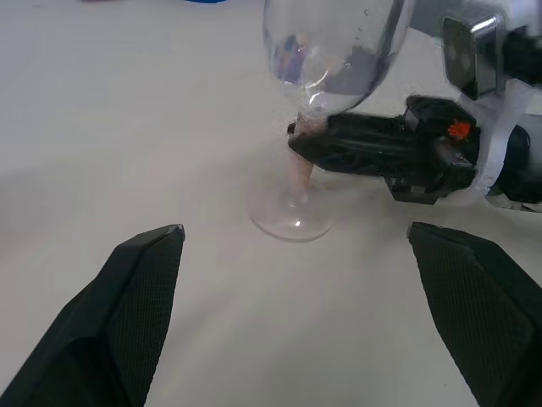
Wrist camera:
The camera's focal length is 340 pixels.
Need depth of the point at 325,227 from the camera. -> Maybe 24.0 centimeters.
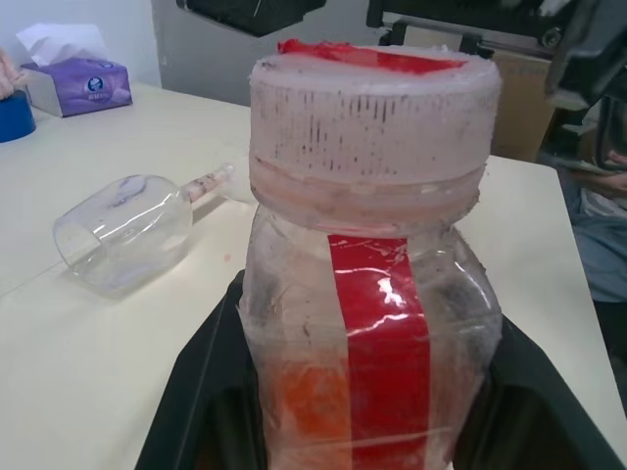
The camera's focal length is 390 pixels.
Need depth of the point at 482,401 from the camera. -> Maybe 6.2 centimeters.
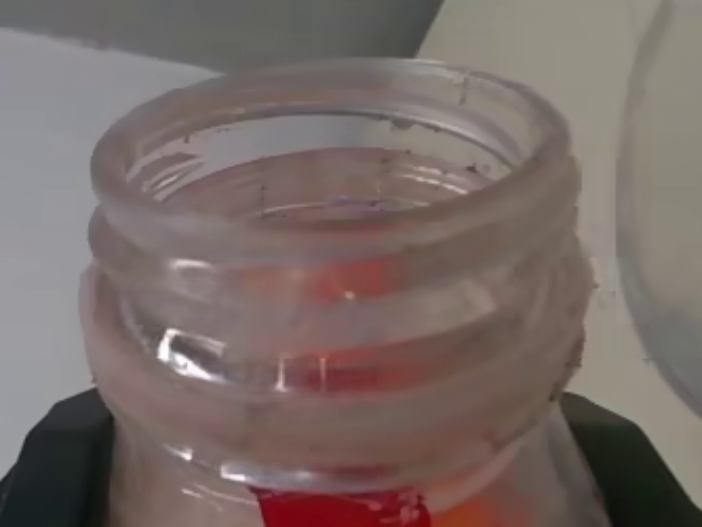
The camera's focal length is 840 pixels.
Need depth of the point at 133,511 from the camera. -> Maybe 6.6 centimeters.
